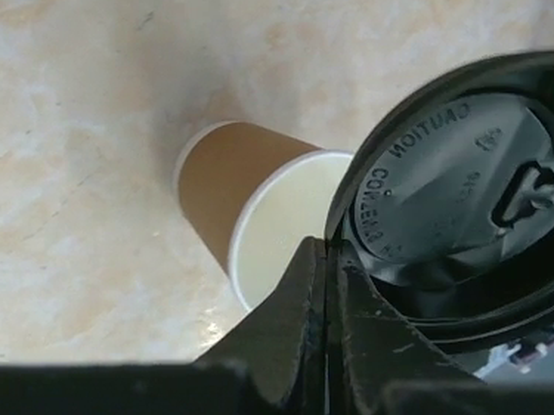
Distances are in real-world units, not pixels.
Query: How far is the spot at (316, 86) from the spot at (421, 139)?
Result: 23.3 cm
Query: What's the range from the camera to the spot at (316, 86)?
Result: 37.5 cm
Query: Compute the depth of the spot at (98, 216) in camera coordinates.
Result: 33.5 cm
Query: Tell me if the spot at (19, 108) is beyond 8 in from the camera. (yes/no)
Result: yes
